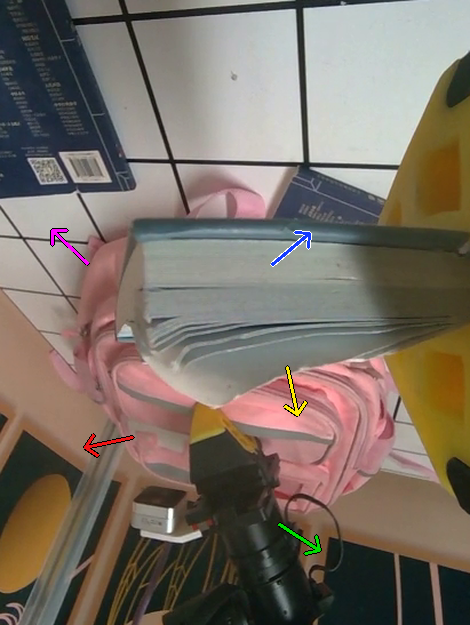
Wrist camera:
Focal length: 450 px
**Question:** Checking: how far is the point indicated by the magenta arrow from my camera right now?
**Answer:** It's 44.1cm away.

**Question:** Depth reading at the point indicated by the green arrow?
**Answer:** 75.7cm from the camera.

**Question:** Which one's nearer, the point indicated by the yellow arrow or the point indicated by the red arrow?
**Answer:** Pretty sure it's the point indicated by the yellow arrow.

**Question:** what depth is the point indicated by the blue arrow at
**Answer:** Somewhere near 6.0cm.

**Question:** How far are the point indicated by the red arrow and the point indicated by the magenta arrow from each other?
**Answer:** Looks like 54.5cm.

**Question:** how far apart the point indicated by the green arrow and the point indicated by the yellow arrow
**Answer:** About 48.0cm.

